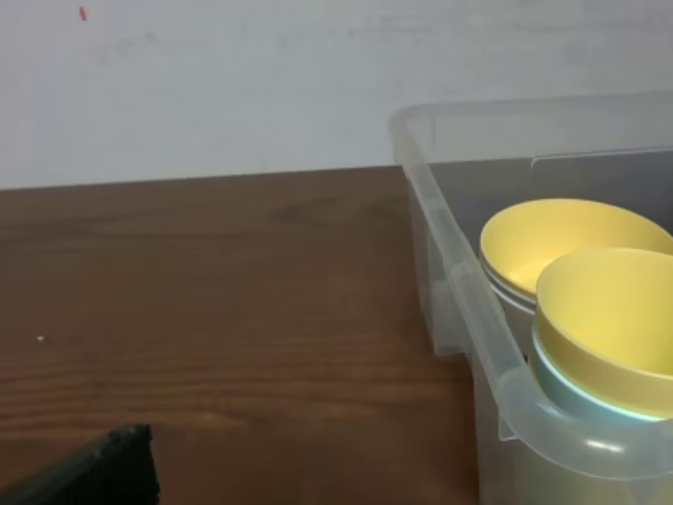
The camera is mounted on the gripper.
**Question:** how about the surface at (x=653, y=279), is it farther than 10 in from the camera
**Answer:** No.

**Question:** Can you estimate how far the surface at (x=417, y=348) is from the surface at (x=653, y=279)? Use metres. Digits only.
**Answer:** 0.183

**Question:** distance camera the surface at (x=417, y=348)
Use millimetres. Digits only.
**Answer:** 366

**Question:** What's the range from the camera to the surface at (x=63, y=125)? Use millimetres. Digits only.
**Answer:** 606

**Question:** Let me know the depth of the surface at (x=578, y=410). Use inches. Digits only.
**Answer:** 6.9

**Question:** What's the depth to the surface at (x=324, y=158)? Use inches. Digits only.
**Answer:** 24.5

